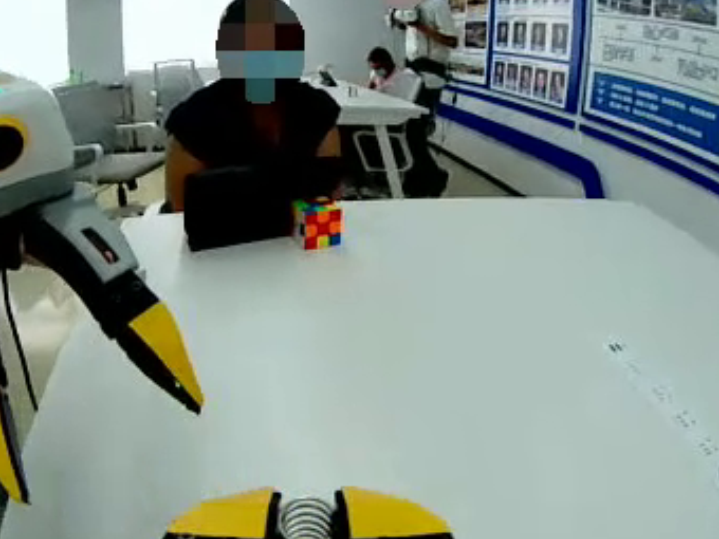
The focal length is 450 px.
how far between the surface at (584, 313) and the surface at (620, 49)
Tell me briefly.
The 3D distance between the surface at (584, 313) and the surface at (620, 49) comes to 7.8ft.

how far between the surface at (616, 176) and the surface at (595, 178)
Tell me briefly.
The 3D distance between the surface at (616, 176) and the surface at (595, 178) comes to 0.6ft.

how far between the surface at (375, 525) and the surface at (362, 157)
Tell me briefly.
The 3D distance between the surface at (375, 525) and the surface at (362, 157) comes to 7.7ft.

